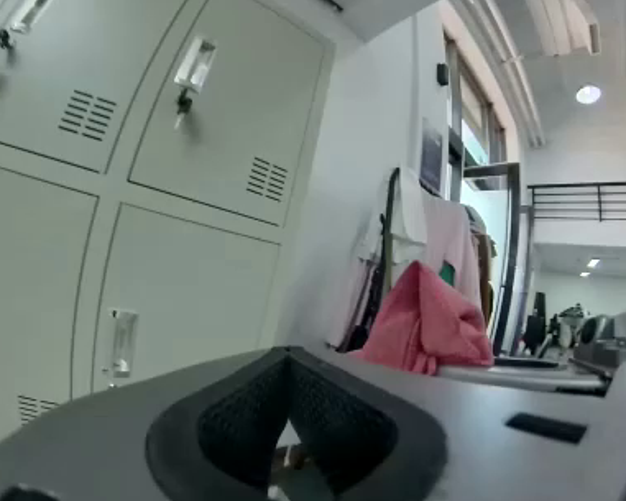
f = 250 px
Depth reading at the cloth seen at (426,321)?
around 15.2 centimetres
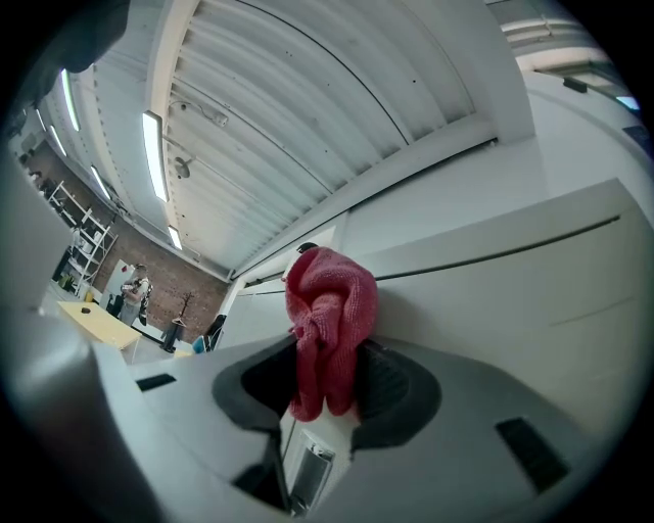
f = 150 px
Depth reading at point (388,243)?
around 75.9 centimetres
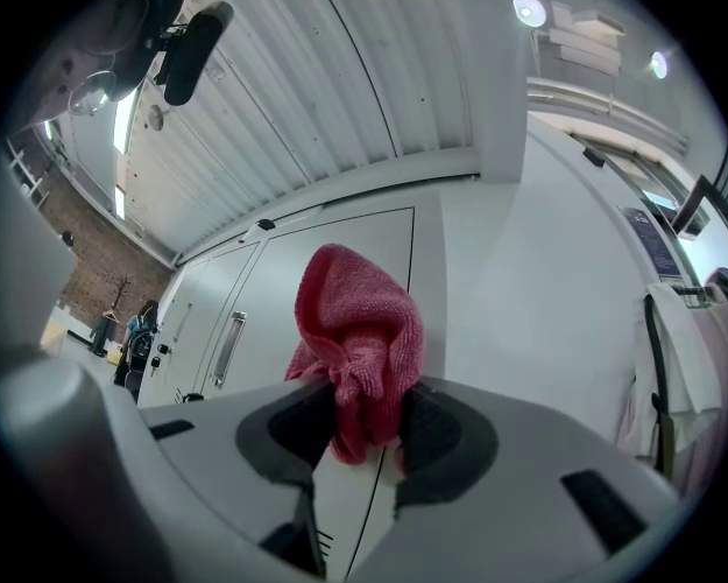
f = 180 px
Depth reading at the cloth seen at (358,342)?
around 9.5 centimetres
